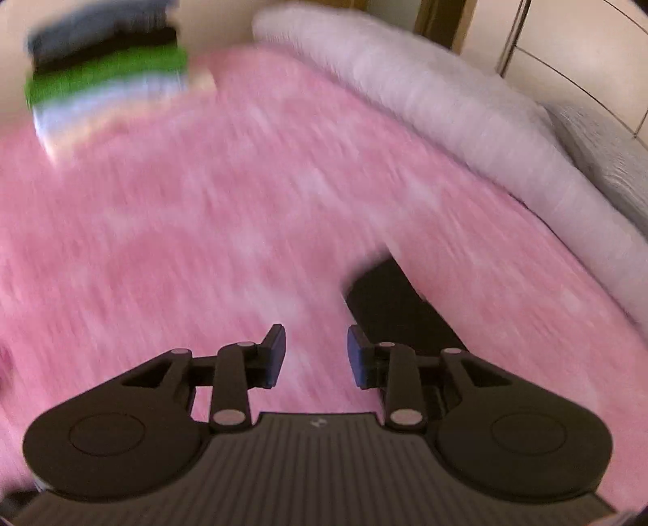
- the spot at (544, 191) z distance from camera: 34.4 cm.
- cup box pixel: Cup box not found.
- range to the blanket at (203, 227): 27.6 cm.
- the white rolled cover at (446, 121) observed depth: 41.5 cm.
